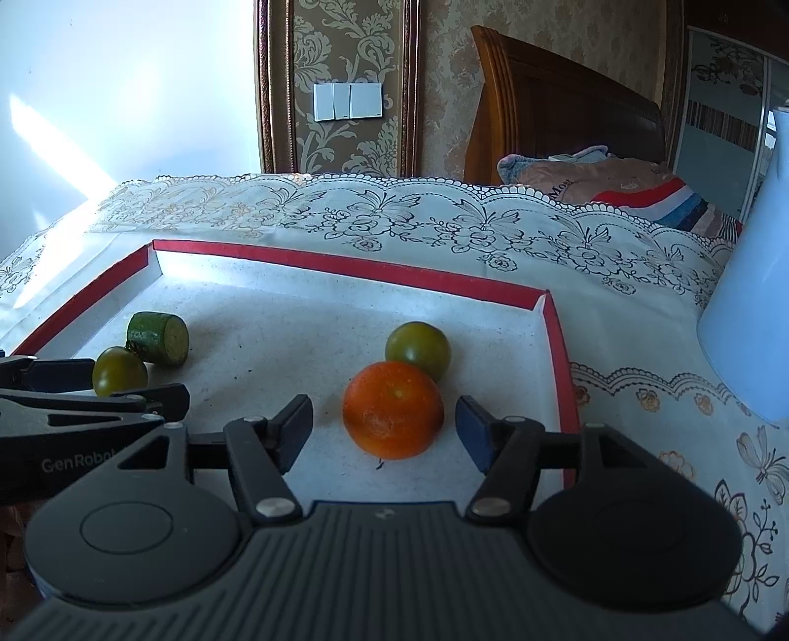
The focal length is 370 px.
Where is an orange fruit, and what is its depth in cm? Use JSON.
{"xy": [393, 406], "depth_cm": 14.4}
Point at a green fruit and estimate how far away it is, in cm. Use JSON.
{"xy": [417, 343], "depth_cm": 17.7}
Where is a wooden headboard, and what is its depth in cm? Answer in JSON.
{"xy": [543, 105], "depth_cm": 97.7}
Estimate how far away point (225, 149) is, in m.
0.701
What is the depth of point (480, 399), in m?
0.185
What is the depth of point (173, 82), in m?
0.568
